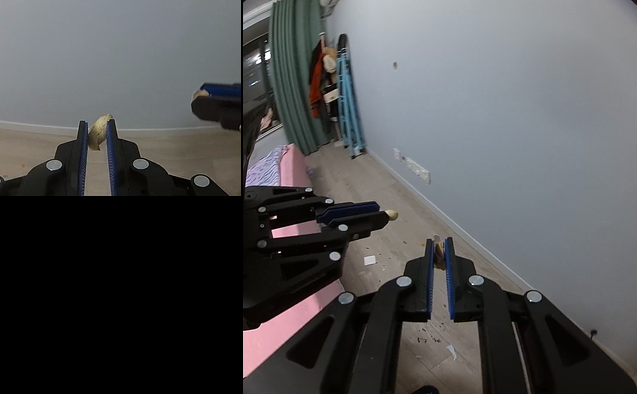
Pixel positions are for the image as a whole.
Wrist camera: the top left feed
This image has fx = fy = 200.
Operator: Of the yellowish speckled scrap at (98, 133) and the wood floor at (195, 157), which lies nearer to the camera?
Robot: the yellowish speckled scrap
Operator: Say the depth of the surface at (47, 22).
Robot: 593 millimeters
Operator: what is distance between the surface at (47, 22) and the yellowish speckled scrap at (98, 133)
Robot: 593 millimeters
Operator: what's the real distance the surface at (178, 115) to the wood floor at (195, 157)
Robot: 264 millimeters
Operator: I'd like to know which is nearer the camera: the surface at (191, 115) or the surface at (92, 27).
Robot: the surface at (92, 27)
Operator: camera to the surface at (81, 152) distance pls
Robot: 90 millimeters
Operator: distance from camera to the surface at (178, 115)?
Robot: 998 millimeters
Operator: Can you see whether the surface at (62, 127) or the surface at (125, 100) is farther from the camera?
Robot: the surface at (62, 127)
